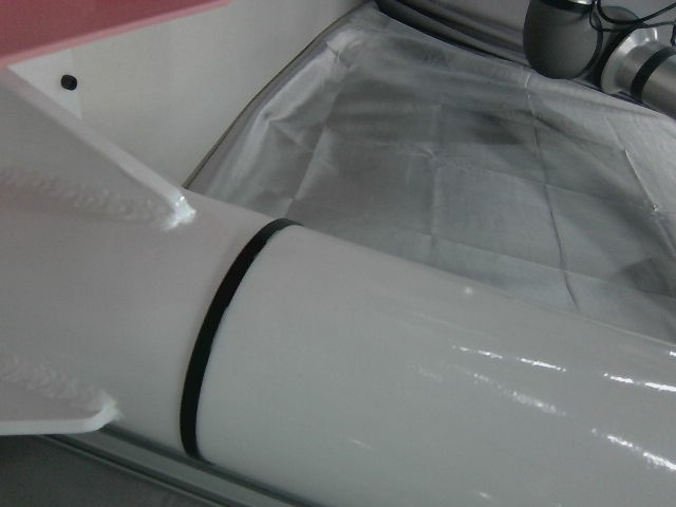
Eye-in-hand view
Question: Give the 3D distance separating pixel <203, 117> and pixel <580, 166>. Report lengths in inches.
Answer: Around 25.4 inches, point to point.

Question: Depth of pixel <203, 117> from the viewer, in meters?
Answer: Pixel <203, 117> sits about 0.564 meters away.

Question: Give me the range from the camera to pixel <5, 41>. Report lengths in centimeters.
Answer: I'd estimate 18.9 centimeters.

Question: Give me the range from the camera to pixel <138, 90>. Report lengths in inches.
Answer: About 16.8 inches from the camera.

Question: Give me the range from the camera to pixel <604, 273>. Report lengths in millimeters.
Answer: Pixel <604, 273> sits about 639 millimeters away.

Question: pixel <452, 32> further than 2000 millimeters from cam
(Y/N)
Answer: N.

